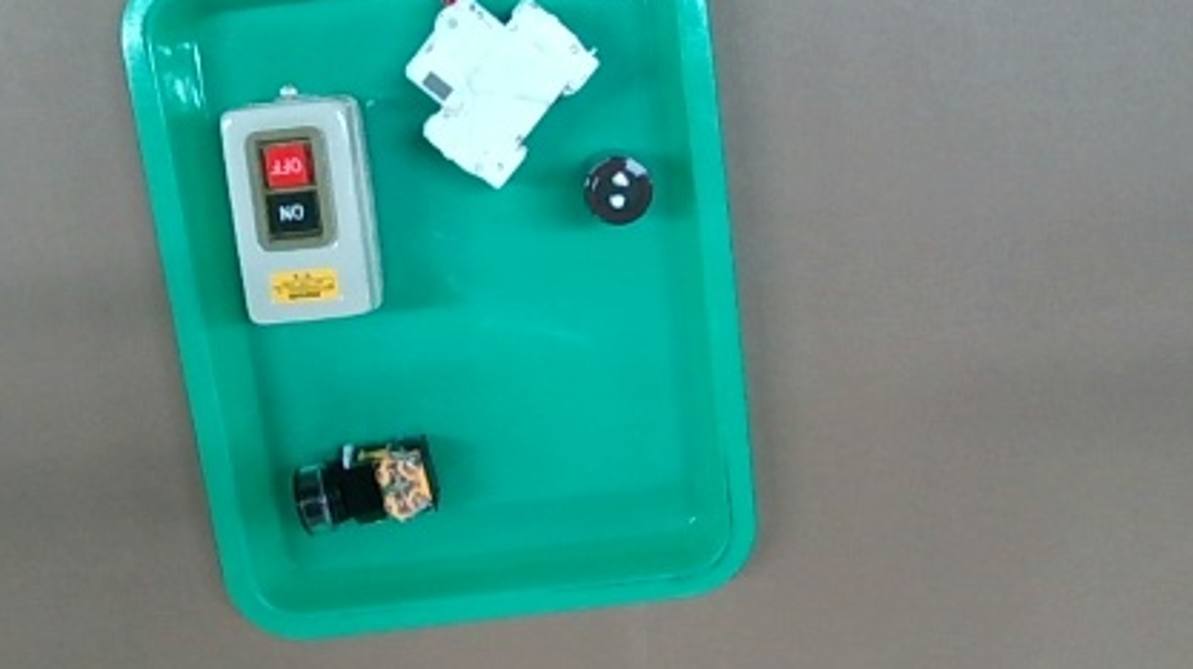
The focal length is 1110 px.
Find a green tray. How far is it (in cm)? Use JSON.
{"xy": [562, 350], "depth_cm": 55.4}
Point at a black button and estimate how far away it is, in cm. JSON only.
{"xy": [296, 215], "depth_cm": 48.9}
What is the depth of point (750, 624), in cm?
58.3
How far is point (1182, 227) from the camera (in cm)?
53.9
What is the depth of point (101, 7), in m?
0.524
